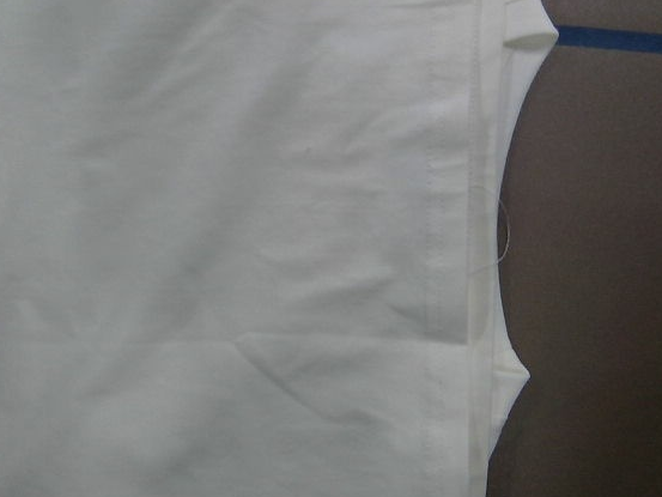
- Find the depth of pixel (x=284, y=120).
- 27.8 centimeters.
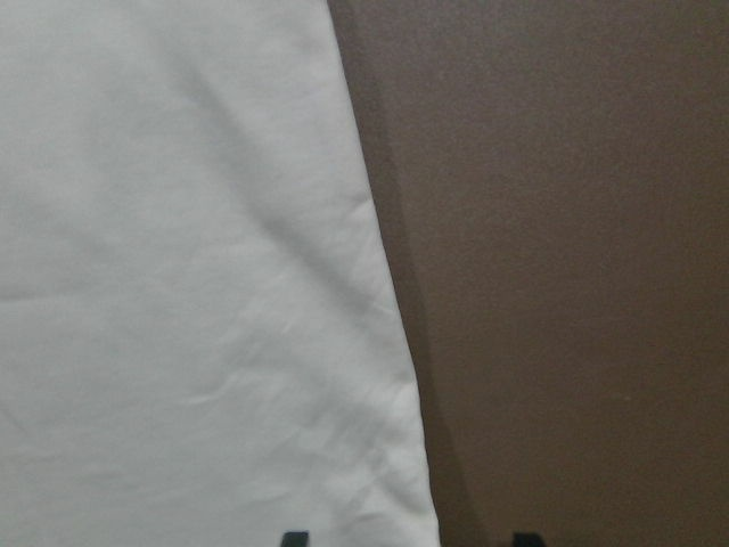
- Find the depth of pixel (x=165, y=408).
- 15.7 centimeters.
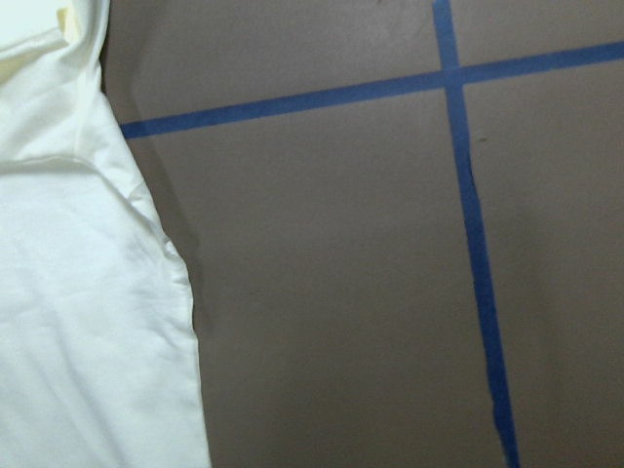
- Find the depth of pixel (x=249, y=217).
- 26.1 centimeters.
